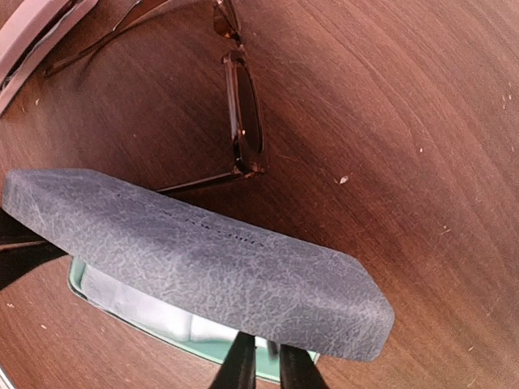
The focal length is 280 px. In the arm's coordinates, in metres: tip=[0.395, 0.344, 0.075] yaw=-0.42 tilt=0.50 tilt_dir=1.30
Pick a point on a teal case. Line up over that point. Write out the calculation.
Teal case: pixel (213, 352)
Spot straight below the gripper: (276, 295)
Gap right in the image: about -0.036 m
Gap up in the image: about -0.034 m
Image right, in the arm's axes = (cos(yaw), sin(yaw)) = (cos(-0.42), sin(-0.42)) = (0.913, -0.408)
Image up, in the arm's axes = (-sin(yaw), cos(yaw)) = (0.408, 0.913)
Move = gap right * image right + gap up * image up = -0.036 * (0.913, -0.408) + (-0.034) * (0.408, 0.913) = (-0.047, -0.016) m
Goal = tip + move = (0.395, 0.344) + (-0.047, -0.016) = (0.348, 0.328) m
Length of the move = sqrt((-0.047)^2 + (-0.016)^2) = 0.050 m
Already lined up (within 0.02 m)? 0.050 >= 0.02, so no
